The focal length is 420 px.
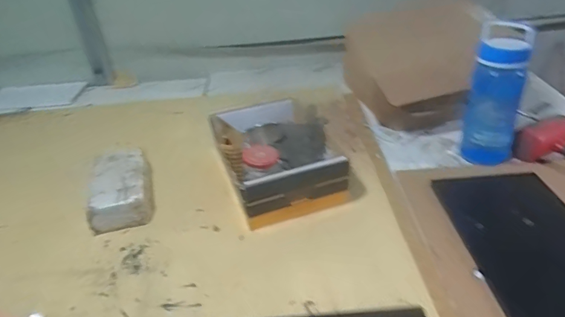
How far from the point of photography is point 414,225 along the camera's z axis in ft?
2.519

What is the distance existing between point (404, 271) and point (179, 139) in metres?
0.715

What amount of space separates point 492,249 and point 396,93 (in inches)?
24.67

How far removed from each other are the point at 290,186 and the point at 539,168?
550 mm

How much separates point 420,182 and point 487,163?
191 mm

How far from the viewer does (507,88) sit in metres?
0.864

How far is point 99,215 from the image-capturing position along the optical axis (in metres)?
0.790

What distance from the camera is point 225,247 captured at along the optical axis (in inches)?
29.95

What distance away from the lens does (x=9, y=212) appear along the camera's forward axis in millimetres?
908

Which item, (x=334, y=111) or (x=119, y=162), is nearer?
(x=119, y=162)

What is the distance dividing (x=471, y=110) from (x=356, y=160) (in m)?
0.259

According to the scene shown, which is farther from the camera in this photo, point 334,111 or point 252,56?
point 252,56

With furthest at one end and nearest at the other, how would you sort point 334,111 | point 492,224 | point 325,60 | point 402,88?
point 325,60 → point 402,88 → point 334,111 → point 492,224

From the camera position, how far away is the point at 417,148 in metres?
1.016

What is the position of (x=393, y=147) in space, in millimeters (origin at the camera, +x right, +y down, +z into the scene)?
(268, -26, 1023)

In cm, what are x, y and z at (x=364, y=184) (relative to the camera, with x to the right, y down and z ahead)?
(16.5, 5.2, 85.0)

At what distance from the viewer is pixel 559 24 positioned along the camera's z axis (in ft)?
4.639

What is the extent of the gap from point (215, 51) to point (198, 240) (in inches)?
35.07

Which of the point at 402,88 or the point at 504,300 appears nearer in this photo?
the point at 504,300

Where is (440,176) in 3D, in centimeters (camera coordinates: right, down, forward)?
(33.7, 3.7, 90.7)

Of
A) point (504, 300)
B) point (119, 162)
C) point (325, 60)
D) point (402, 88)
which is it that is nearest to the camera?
point (504, 300)

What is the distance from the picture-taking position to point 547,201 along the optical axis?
781mm

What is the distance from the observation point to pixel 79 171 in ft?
3.183
